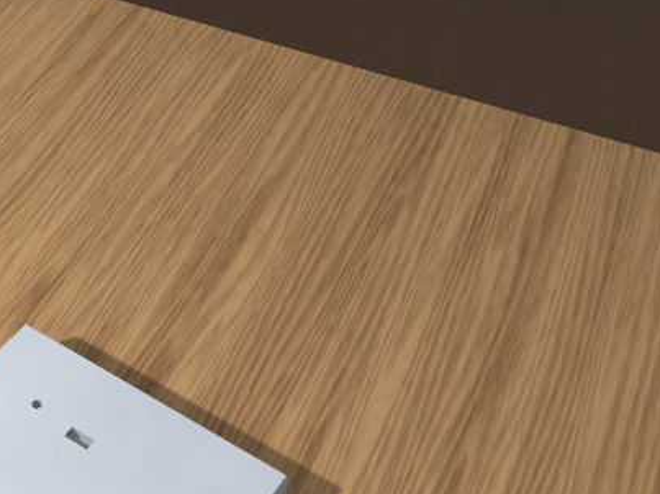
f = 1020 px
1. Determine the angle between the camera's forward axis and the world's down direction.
approximately 43 degrees
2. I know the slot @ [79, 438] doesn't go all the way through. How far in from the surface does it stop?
approximately 0.6 cm
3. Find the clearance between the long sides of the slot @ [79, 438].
approximately 0.5 cm
